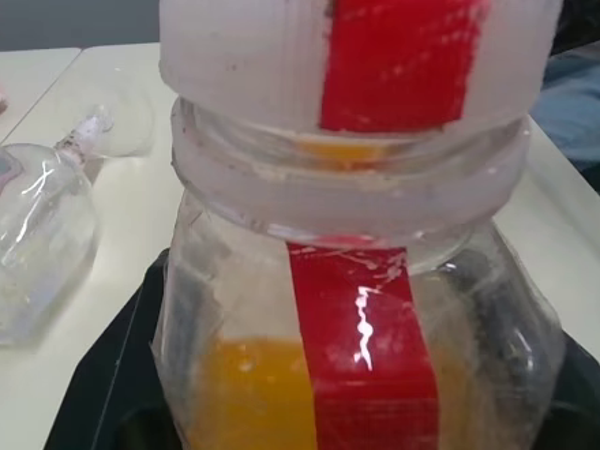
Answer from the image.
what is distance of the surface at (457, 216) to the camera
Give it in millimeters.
Around 63 millimeters.

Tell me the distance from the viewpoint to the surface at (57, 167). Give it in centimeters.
Around 26.8 centimeters.

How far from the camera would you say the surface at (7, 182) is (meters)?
Around 0.250 meters.

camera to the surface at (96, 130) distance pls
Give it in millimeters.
Around 338 millimeters.

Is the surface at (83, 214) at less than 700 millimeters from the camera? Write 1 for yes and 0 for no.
1

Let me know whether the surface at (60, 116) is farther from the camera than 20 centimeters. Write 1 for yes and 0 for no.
1

